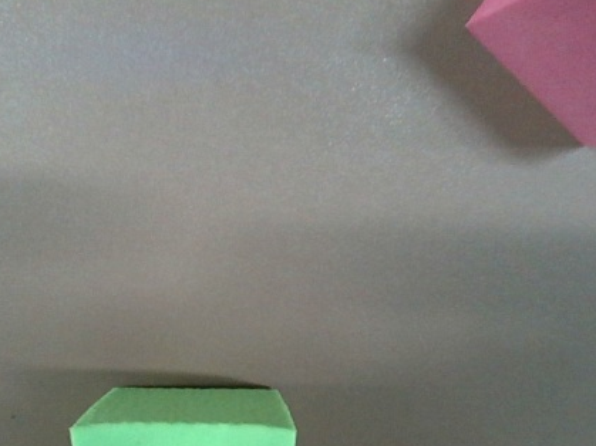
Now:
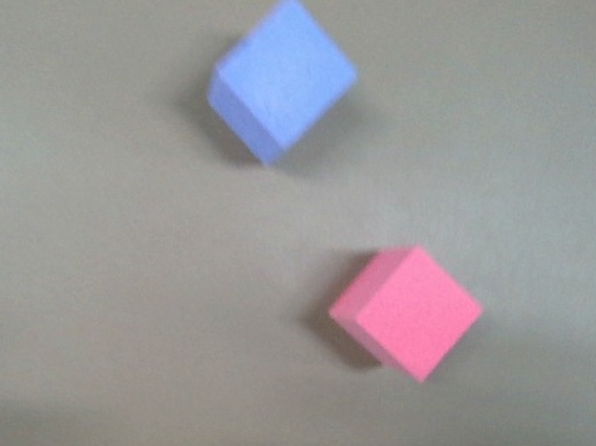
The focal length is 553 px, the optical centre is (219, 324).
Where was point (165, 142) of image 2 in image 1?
out of view
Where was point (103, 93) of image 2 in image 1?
out of view
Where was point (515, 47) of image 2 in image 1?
out of view
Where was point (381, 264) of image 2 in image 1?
out of view
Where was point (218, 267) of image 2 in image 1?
out of view
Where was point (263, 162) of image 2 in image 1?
out of view
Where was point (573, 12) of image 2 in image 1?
out of view
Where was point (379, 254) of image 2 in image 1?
out of view
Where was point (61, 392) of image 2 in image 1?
out of view
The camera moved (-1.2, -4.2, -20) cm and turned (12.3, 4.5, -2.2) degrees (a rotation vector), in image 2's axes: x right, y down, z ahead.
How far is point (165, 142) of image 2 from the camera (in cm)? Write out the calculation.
Same point in image 1: out of view, so can't triangulate
Depth ~ 36.7 cm
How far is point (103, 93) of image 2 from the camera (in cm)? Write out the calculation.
Same point in image 1: out of view, so can't triangulate
Depth ~ 35.9 cm
